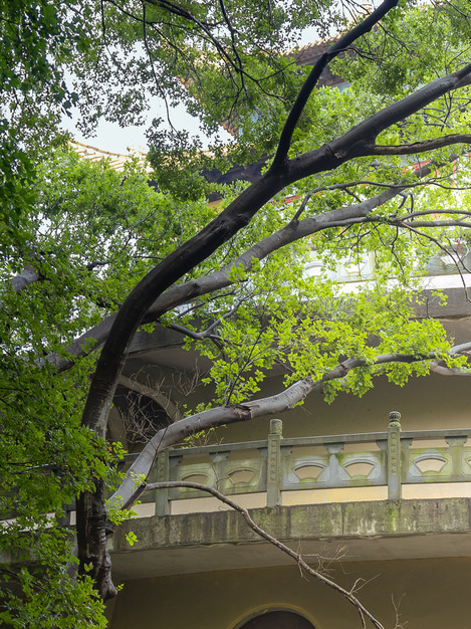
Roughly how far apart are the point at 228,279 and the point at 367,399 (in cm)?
842

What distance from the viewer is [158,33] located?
1090cm

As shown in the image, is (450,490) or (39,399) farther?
(450,490)

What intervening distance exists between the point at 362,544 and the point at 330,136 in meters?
5.38

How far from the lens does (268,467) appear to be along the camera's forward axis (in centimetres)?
1382

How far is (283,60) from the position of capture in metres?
10.4

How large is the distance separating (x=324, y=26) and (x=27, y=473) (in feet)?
17.2

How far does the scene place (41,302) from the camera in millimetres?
7451

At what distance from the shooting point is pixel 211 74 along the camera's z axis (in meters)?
11.0

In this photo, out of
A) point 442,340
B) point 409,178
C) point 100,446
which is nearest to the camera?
point 100,446

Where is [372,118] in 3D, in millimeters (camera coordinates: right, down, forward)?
(930, -1329, 7707)

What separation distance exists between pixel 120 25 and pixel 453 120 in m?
3.48

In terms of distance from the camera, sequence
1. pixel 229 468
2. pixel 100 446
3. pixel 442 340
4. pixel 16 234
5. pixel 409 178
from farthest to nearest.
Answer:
pixel 229 468, pixel 442 340, pixel 409 178, pixel 100 446, pixel 16 234

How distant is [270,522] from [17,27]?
849cm

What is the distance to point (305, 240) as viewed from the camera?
517 inches

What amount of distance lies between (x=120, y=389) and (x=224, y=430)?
6.49 ft

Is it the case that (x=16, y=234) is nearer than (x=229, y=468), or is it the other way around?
(x=16, y=234)

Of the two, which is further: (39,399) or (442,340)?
(442,340)

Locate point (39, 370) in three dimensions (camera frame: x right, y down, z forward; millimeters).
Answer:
(-1221, 354, 7192)

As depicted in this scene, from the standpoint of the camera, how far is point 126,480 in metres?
9.85

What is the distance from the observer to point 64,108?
25.8 feet

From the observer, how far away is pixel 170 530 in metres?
14.0

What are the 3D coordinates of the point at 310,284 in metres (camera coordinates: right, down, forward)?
(0.83, -0.32, 12.38)
